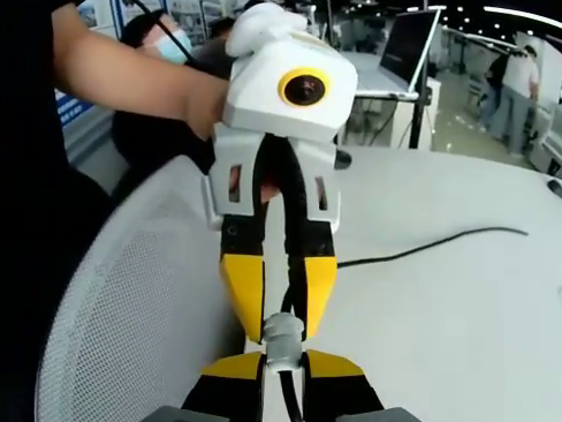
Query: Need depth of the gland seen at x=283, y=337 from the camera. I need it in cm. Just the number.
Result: 10.6
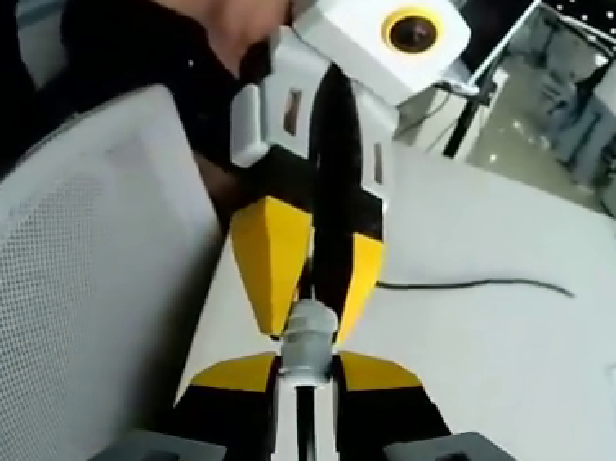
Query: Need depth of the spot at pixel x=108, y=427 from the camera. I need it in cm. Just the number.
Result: 20.8
